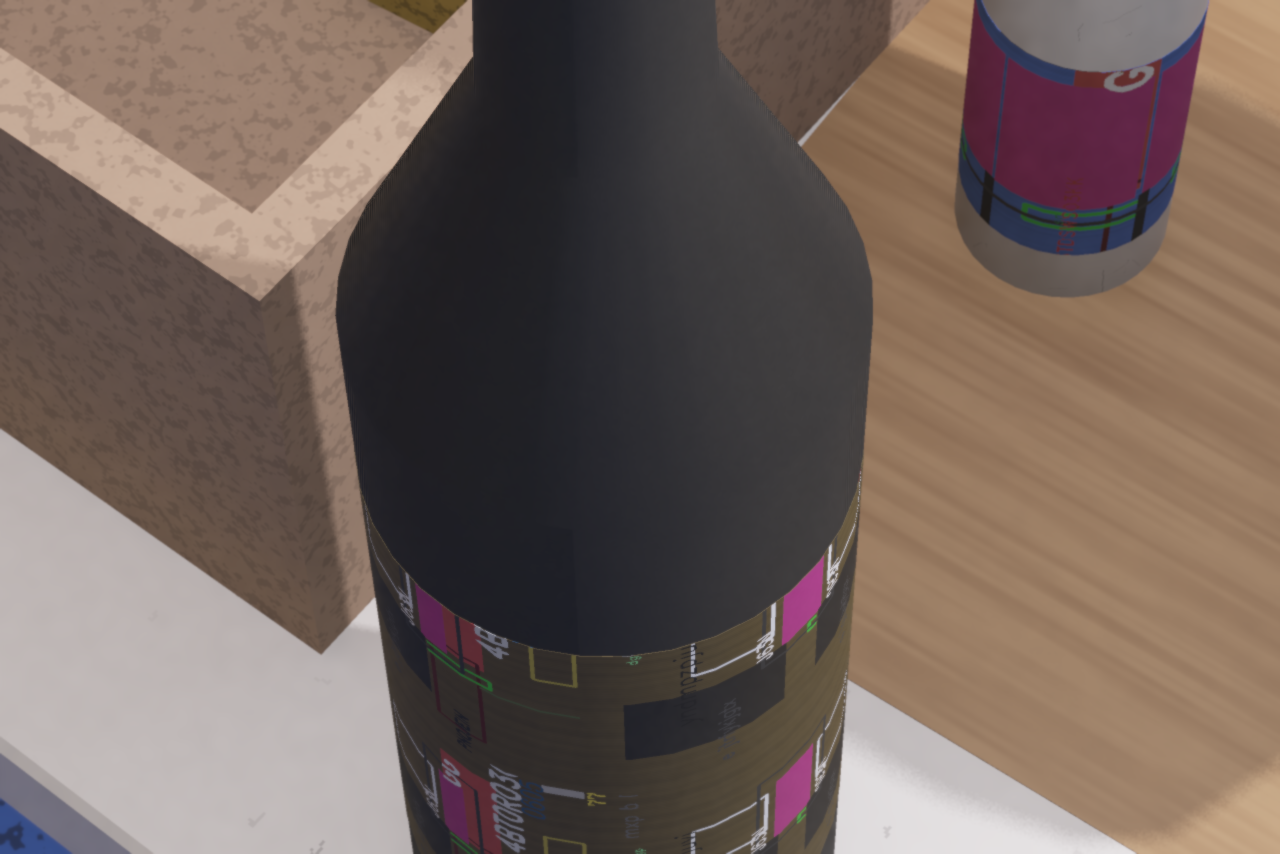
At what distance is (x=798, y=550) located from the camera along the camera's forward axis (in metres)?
0.54

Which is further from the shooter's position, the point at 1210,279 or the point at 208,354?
the point at 1210,279

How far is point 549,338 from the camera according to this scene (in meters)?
0.50

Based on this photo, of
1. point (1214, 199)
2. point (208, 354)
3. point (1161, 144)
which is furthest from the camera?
point (1214, 199)

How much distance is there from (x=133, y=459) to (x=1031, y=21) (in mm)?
185

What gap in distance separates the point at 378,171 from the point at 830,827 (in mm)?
137

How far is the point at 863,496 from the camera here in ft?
2.41

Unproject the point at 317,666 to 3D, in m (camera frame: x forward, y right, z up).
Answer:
(0.716, -0.061, -0.045)

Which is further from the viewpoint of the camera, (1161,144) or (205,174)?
(205,174)

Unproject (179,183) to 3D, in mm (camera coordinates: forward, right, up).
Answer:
(628, -76, 40)

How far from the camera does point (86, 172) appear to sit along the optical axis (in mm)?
629

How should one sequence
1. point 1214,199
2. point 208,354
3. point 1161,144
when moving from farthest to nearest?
point 1214,199
point 1161,144
point 208,354

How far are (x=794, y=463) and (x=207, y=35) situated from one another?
0.31 metres

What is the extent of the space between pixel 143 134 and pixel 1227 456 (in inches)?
9.04

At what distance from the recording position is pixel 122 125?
779mm

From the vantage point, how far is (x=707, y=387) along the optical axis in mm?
506

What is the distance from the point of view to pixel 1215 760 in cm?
70.3

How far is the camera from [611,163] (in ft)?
1.58

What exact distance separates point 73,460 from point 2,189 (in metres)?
0.09

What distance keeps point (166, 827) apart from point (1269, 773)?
204 millimetres

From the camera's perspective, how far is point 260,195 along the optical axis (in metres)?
0.77

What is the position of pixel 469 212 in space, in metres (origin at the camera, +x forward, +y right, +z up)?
(0.495, -0.022, 0.028)

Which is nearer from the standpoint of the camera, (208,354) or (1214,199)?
(208,354)
